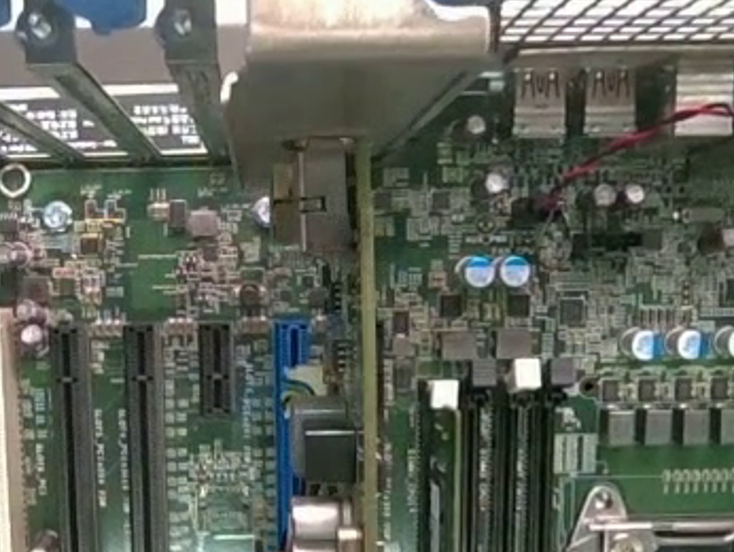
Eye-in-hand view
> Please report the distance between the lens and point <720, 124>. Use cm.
21.6cm.
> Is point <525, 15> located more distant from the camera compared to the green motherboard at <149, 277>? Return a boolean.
False
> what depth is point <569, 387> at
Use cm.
22.2cm.
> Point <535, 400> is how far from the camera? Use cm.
23.1cm.
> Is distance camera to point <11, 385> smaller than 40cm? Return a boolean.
True
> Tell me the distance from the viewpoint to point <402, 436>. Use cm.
23.4cm.
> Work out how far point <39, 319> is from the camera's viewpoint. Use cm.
21.7cm.
